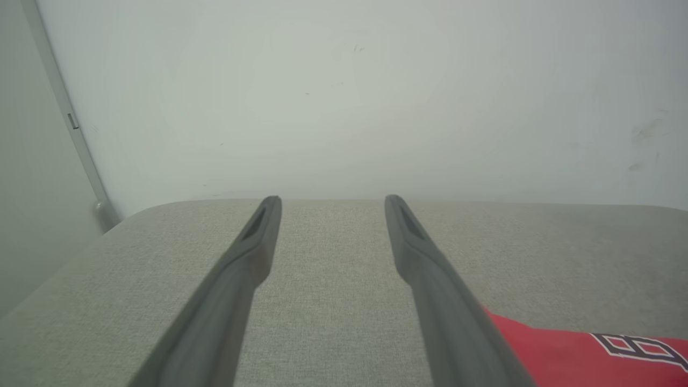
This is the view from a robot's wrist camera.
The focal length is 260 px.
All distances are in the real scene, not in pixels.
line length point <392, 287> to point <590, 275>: 238 millimeters
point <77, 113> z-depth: 588 millimeters
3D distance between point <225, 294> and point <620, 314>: 370 millimeters
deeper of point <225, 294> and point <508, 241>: point <508, 241>
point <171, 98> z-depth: 574 millimeters
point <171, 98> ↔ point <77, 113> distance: 247 millimeters
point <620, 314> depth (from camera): 245 millimeters
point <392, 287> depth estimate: 277 millimeters
